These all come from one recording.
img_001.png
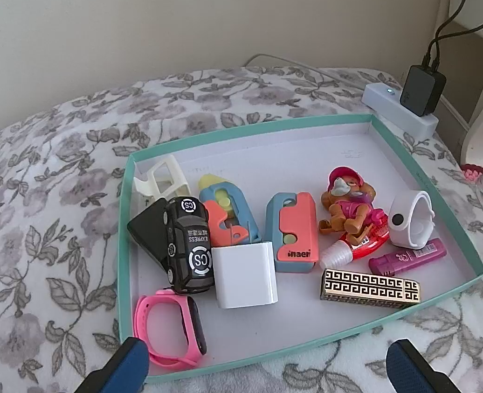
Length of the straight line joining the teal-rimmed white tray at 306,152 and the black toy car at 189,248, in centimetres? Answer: 18.4 centimetres.
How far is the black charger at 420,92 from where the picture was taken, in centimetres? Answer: 30.7 centimetres.
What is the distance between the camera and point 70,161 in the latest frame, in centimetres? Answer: 36.7 centimetres.
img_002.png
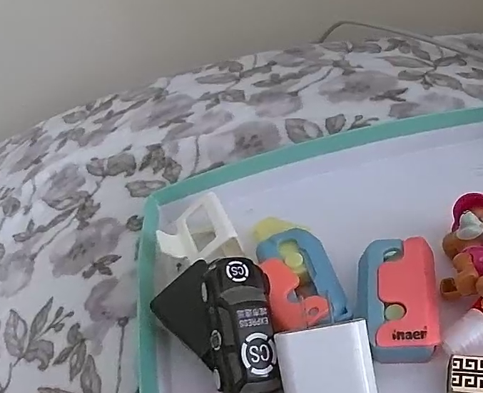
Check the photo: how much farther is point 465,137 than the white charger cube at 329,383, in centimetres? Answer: 13.7 centimetres.
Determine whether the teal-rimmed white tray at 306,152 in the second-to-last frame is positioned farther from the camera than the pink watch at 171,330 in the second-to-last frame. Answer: Yes.
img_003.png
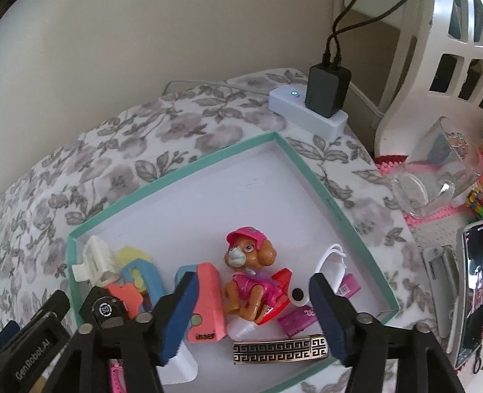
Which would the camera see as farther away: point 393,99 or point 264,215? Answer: Point 393,99.
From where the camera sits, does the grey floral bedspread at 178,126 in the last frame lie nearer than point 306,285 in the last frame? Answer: No.
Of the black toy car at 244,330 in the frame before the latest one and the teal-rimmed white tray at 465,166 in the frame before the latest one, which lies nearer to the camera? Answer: The black toy car.
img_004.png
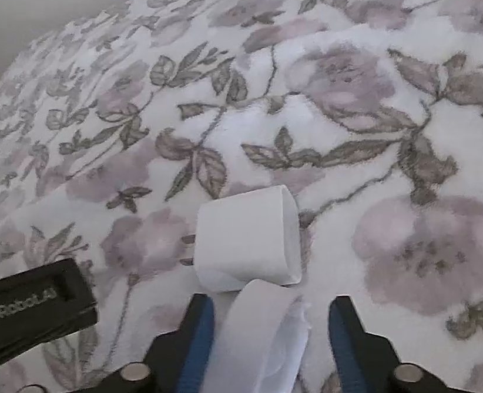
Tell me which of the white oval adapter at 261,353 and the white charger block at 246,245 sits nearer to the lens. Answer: The white oval adapter.
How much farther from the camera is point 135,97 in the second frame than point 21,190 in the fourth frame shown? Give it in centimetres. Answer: 24.2 centimetres.
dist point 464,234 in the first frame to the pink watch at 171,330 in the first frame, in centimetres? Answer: 26.3 centimetres.
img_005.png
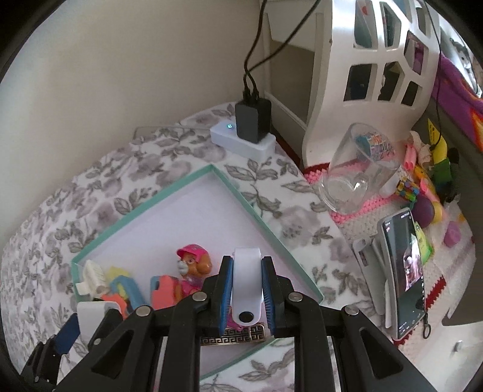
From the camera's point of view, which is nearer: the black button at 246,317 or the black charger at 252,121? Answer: The black button.
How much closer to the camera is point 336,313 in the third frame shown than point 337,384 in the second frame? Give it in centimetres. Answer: 10.2 centimetres.
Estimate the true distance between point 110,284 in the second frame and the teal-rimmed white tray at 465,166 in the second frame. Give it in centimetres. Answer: 27.3 centimetres.
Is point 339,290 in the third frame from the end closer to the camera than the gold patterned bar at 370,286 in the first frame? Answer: Yes.
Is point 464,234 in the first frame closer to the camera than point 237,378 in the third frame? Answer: No.
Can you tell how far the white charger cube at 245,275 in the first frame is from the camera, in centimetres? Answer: 18.4 centimetres.
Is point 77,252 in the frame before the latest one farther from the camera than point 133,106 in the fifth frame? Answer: No.
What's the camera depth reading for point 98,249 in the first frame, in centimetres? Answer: 25.6 centimetres.
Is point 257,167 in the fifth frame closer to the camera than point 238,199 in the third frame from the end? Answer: No.
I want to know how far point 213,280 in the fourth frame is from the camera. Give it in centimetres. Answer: 15.4 centimetres.
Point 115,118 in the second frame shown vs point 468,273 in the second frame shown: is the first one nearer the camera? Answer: No.
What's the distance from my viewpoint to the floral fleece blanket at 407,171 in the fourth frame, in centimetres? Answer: 16.3 centimetres.
